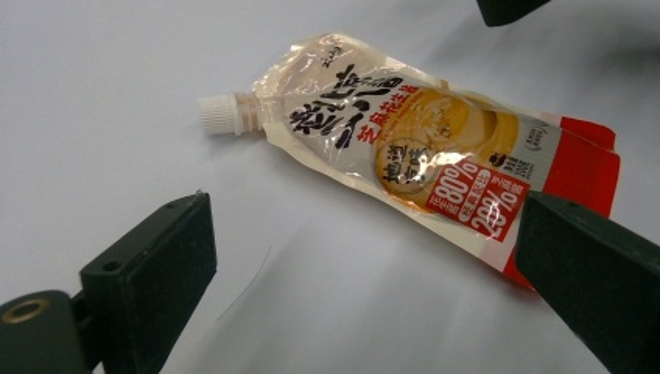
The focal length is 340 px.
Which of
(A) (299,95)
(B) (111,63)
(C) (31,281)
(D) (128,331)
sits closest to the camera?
(D) (128,331)

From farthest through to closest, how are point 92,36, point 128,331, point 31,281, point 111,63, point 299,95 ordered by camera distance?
1. point 92,36
2. point 111,63
3. point 299,95
4. point 31,281
5. point 128,331

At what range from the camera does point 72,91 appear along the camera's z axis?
20.8 centimetres

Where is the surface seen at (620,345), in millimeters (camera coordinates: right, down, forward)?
(54, 29, 63)

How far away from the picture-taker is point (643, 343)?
0.195 ft

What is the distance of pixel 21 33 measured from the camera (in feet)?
0.851

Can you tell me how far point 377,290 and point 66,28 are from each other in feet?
1.005

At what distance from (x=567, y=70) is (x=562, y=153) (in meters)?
0.095

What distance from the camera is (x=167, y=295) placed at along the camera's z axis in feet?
0.232

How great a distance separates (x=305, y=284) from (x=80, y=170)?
13.0 cm

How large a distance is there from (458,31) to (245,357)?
0.229 metres

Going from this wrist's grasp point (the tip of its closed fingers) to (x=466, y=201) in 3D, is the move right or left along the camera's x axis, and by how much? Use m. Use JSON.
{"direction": "right", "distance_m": 0.042}

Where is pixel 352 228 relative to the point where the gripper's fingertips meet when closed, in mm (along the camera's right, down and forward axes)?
(0, 9, 25)

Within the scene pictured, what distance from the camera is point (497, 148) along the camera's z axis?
135 millimetres

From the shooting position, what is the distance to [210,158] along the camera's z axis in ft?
0.547

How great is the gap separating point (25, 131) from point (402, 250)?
21.3 centimetres

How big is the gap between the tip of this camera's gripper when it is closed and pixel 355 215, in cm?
2.9

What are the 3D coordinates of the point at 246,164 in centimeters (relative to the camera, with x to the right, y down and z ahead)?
(-4.0, -1.1, 16.3)

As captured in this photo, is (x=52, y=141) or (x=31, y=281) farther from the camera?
(x=52, y=141)

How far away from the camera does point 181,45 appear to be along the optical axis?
0.235 metres

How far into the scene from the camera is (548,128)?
13.9cm

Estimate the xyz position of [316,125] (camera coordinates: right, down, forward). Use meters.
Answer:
(-0.006, -0.029, 0.159)

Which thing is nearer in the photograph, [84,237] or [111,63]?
[84,237]

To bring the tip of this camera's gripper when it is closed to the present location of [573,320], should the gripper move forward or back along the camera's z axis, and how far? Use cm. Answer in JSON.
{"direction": "back", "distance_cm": 4.1}

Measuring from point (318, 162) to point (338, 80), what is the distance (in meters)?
0.055

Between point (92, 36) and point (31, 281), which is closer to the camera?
point (31, 281)

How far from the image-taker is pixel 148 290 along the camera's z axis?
0.064 m
